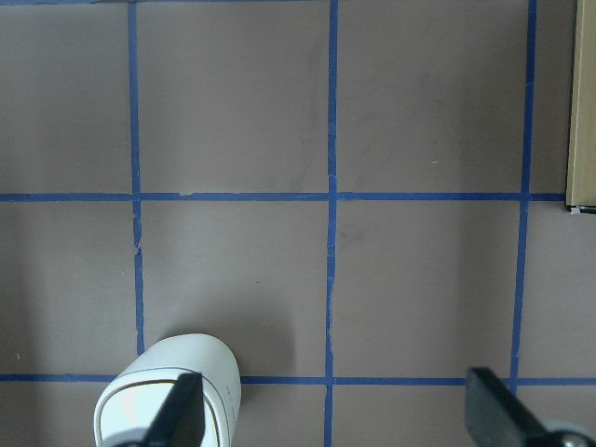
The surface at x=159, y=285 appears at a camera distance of 21.5 inches.
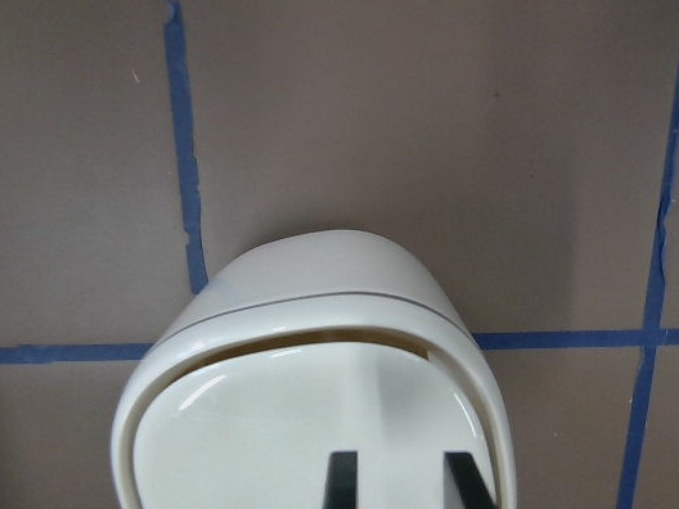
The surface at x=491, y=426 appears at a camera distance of 7.5 inches.
